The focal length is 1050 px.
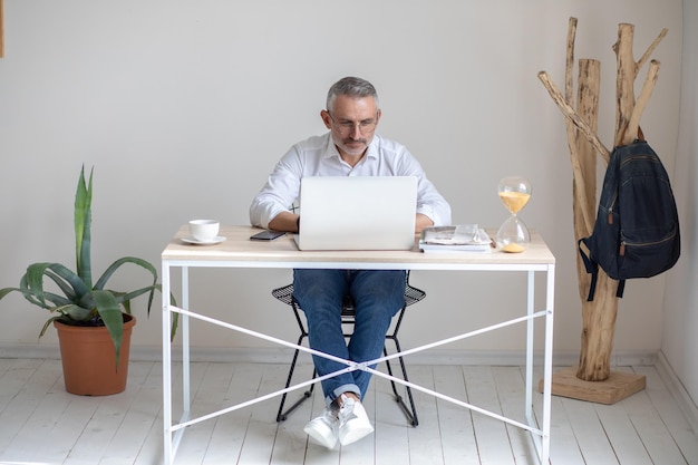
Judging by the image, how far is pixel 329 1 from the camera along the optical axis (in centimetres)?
438

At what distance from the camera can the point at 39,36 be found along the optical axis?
14.6ft

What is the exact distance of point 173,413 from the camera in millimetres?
3955

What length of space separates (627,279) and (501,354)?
696mm

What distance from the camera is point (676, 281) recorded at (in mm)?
4340

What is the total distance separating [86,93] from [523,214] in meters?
1.94

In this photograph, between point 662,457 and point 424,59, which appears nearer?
point 662,457

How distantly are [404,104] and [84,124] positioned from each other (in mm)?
1373

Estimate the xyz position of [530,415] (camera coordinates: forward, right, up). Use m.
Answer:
(3.84, 0.66, -0.67)

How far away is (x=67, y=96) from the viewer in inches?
176

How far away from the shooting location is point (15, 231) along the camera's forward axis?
4574mm

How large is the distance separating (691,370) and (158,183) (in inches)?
91.2

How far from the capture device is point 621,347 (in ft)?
15.1

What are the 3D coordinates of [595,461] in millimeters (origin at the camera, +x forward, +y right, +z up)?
(3514, 827, -765)

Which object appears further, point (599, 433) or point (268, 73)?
point (268, 73)

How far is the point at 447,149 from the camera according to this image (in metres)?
4.48

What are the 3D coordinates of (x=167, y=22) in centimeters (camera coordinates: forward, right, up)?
(442, -76, 88)

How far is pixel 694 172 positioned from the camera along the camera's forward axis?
4.08 m

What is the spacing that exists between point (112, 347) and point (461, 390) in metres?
1.41

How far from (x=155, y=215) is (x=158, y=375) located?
0.69 m
